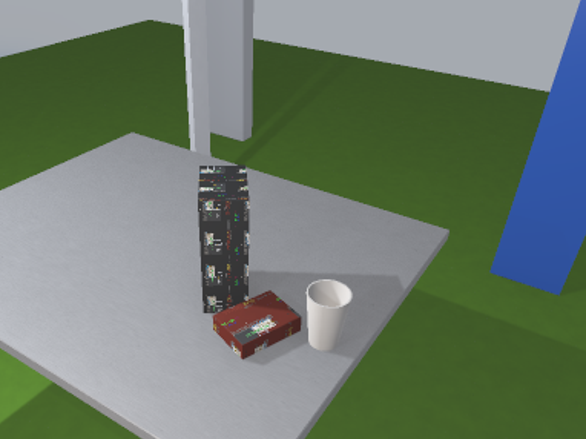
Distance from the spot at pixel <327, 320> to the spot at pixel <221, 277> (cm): 22.2
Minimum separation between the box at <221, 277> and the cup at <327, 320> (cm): 12.4
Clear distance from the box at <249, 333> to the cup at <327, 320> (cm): 1.7
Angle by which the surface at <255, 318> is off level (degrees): 0
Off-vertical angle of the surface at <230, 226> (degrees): 0
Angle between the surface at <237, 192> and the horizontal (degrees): 1
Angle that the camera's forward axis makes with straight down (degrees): 59
